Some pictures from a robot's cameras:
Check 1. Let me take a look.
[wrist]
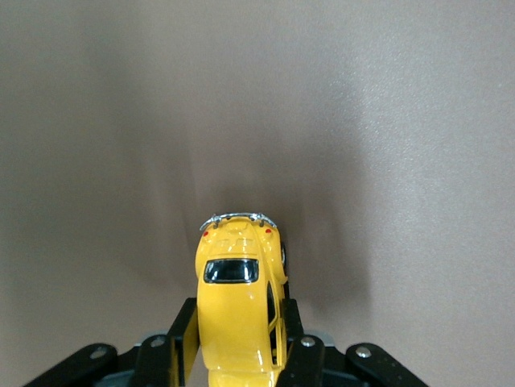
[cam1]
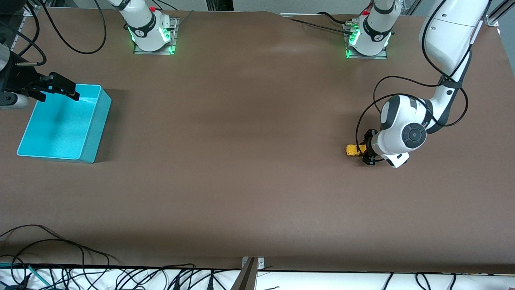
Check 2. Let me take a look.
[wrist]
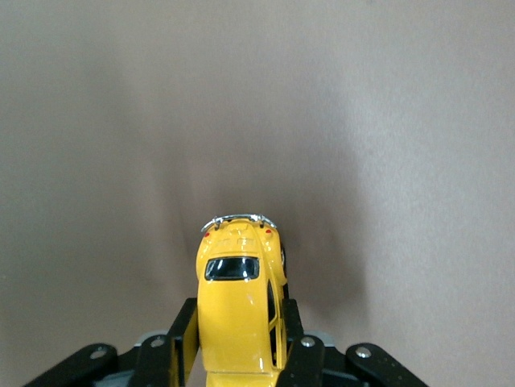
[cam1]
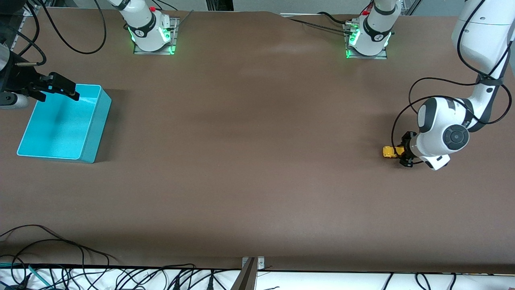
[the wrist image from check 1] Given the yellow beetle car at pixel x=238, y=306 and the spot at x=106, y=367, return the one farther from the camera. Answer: The yellow beetle car at pixel x=238, y=306 is the more distant one.
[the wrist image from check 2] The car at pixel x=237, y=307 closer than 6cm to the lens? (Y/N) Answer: N
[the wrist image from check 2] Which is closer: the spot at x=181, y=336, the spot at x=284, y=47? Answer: The spot at x=181, y=336.
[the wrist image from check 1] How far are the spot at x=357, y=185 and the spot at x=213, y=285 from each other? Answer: About 8cm.
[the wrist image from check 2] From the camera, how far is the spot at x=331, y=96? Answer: Maybe 16cm.
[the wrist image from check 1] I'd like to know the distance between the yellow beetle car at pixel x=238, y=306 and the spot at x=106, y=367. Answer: 5cm
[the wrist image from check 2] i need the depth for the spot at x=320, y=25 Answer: 16cm from the camera.
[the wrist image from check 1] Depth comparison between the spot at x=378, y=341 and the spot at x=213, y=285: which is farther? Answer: The spot at x=378, y=341 is further away.
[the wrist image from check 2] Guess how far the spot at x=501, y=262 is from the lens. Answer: The depth is 15cm.
